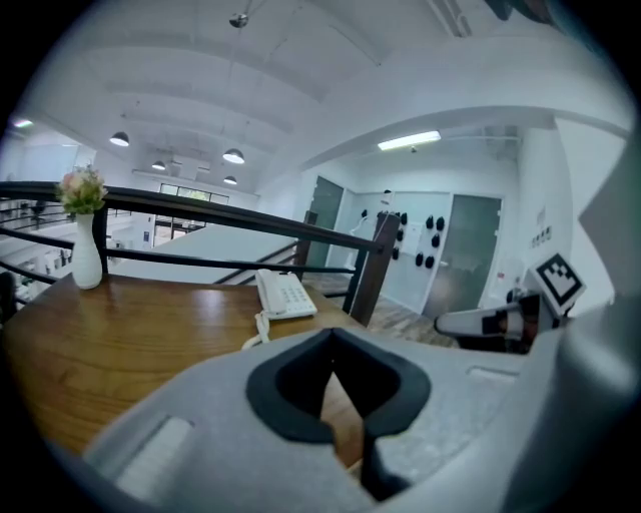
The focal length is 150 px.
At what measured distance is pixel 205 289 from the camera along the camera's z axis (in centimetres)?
45.3

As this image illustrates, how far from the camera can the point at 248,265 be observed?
0.658m

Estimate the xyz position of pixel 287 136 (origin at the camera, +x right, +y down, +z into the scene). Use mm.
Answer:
(-1067, -3290, 3476)

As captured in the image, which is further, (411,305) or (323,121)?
(411,305)

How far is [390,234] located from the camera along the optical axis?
1.239m

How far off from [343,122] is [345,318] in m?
2.424

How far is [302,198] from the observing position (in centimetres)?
348.3

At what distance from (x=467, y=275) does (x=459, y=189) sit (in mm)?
1634

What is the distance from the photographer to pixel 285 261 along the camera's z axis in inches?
94.75

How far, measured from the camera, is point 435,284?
100.39 inches

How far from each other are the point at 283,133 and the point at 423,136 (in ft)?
11.113

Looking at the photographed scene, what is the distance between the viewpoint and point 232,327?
32.9 centimetres

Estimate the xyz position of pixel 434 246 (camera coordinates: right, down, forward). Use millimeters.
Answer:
(2122, -168, 2612)

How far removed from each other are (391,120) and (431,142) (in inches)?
95.18

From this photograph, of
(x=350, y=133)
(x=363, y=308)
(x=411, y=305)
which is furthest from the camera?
(x=411, y=305)

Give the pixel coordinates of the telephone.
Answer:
[282,296]

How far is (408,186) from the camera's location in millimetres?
3096

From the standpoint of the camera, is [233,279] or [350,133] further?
[233,279]
